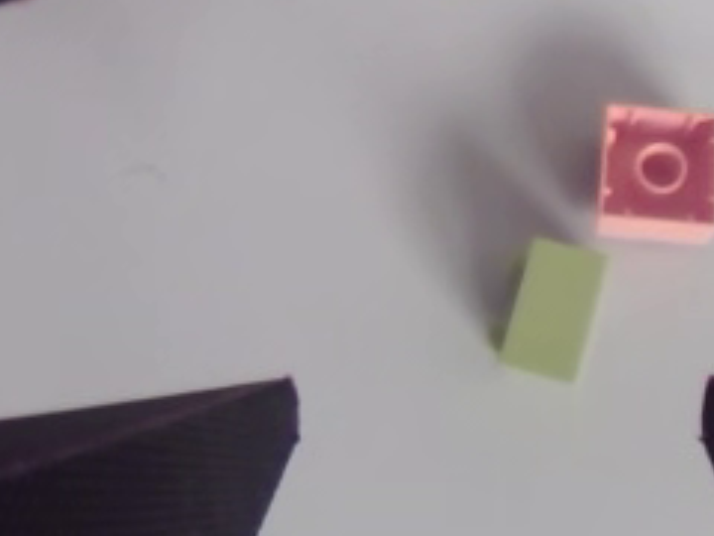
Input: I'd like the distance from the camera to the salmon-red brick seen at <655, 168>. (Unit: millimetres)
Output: 160 millimetres from the camera.
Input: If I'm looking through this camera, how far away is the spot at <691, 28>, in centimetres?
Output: I'd say 18.0 centimetres.
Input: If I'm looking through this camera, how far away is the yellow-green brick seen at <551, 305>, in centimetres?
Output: Around 14.9 centimetres.
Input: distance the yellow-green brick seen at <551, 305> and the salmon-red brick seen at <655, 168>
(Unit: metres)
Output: My estimate is 0.048 metres.
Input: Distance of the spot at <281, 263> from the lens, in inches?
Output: The camera is 8.1 inches from the spot at <281, 263>.
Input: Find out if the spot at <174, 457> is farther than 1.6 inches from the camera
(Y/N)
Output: Y
